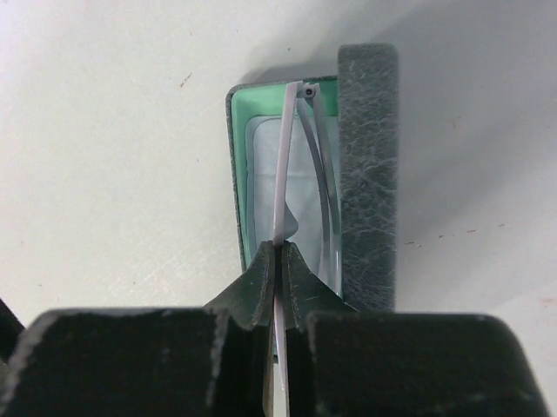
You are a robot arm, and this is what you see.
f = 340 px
camera proximity the sunglasses @ (283,156) vs the grey felt case @ (368,156):
The grey felt case.
the spot at pixel (399,21)/the spot at pixel (152,109) closer to camera:
The spot at pixel (399,21).
depth reading for the pale grey-blue cloth @ (261,165):
20.0 cm.
the sunglasses @ (283,156) to the pale grey-blue cloth @ (261,165) straight line:
3.9 cm.
Euclidean the grey felt case @ (368,156)–the spot at pixel (288,198):
9.7 cm.
